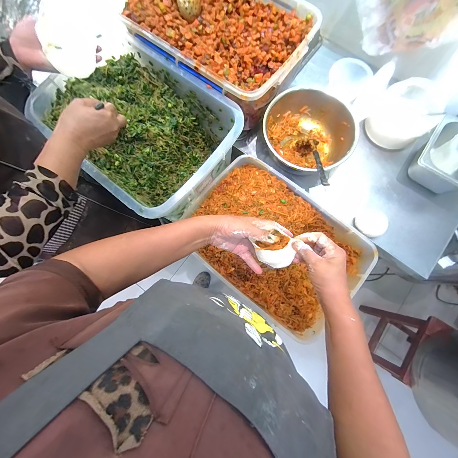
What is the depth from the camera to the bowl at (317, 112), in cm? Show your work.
Edges: (262, 131), (359, 131)
Physical size across the view ≈ 26.4 cm
Size in pixels = 359 − 262 = 97 px
Focal length ≈ 220 px
Distance from the camera = focal length × physical size / size in pixels = 220 × 26.4 / 97 = 59.9 cm
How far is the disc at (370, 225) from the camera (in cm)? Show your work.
Edges: (352, 223), (388, 223)
Physical size across the view ≈ 9.5 cm
Size in pixels = 388 − 352 = 36 px
Distance from the camera = focal length × physical size / size in pixels = 220 × 9.5 / 36 = 58.1 cm
